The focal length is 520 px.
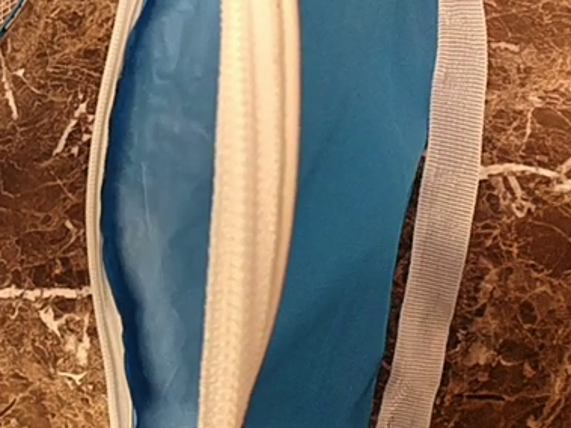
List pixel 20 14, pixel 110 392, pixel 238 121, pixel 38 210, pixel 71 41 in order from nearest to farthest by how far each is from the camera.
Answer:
pixel 238 121 < pixel 110 392 < pixel 38 210 < pixel 71 41 < pixel 20 14

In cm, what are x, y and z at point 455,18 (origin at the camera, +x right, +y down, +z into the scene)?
(8.8, -9.5, 23.8)

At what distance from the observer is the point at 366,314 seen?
0.665 ft

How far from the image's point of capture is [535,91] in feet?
0.786

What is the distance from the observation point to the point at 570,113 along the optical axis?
0.760ft

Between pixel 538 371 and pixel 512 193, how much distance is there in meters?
0.081

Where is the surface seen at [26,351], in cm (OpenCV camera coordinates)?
(-14.3, 8.0, 25.7)

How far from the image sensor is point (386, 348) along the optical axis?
0.697 feet

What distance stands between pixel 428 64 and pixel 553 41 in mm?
87

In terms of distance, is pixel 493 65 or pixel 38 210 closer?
pixel 493 65

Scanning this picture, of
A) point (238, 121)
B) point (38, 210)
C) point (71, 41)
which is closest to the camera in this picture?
point (238, 121)

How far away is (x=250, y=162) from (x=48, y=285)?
23.7 centimetres

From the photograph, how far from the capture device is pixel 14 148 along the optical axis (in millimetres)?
308

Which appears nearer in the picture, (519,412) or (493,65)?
(519,412)

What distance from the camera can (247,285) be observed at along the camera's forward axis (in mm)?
75

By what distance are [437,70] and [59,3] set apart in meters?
0.287

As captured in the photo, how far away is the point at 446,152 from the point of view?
0.751 feet

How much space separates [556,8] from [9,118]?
1.174 ft

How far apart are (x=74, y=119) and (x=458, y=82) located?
227mm

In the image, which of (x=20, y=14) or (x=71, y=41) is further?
(x=20, y=14)

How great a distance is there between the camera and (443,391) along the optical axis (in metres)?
0.208

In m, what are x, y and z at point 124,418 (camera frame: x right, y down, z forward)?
(-0.077, 0.102, 0.233)

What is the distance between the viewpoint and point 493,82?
0.246m
